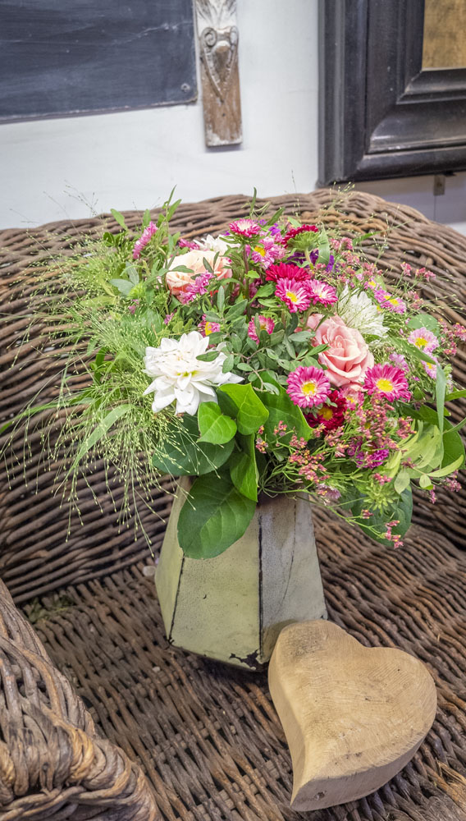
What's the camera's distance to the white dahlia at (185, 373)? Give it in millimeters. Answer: From where the picture was taken, the white dahlia at (185, 373) is about 804 millimeters away.
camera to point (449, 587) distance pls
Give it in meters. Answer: Looking through the camera, point (449, 587) is about 1.156 meters away.
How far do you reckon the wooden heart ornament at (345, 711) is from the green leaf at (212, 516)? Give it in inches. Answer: Straight-line distance, the wooden heart ornament at (345, 711) to the green leaf at (212, 516): 8.8 inches.
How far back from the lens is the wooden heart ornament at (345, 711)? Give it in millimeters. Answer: The range from the camera to the wooden heart ornament at (345, 711) is 905 millimeters.
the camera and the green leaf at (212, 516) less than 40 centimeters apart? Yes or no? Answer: no
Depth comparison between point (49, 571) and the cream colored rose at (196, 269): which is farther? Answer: Between point (49, 571) and the cream colored rose at (196, 269), the object deeper in the scene is point (49, 571).
